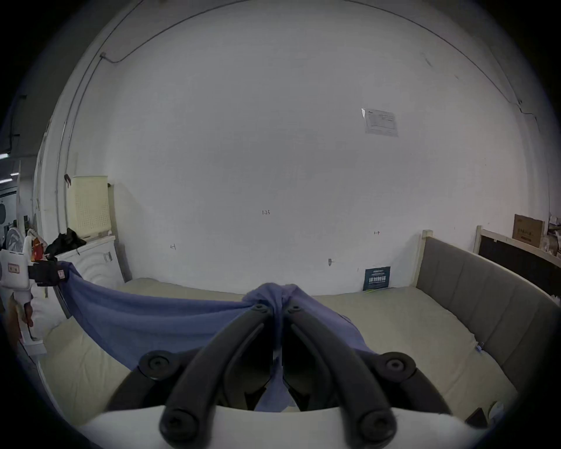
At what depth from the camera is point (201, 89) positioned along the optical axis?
0.76m

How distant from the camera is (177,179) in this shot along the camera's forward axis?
86.6 centimetres

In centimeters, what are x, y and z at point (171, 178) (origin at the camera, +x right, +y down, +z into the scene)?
(-68.4, -29.1, 86.8)

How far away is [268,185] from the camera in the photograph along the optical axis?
0.83 metres

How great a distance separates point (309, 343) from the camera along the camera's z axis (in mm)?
60

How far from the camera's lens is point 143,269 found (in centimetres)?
100.1

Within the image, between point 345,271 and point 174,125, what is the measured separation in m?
1.41

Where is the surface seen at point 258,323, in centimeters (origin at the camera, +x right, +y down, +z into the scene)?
(-1.2, 5.2, 7.7)

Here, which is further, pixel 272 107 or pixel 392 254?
pixel 392 254

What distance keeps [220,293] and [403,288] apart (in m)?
1.12

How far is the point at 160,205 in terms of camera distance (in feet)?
2.96

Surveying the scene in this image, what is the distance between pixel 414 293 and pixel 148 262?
1793 mm

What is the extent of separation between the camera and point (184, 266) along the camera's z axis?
949 millimetres

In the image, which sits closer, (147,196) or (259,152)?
(259,152)

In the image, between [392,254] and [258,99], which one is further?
[392,254]

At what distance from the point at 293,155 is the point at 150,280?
1.31 meters

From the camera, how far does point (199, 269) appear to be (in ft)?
3.09

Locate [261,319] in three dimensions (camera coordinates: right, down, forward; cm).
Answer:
(-1.0, 5.2, 8.1)

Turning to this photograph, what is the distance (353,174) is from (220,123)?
79.2 cm

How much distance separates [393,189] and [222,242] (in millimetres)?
1010

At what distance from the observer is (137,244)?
971mm
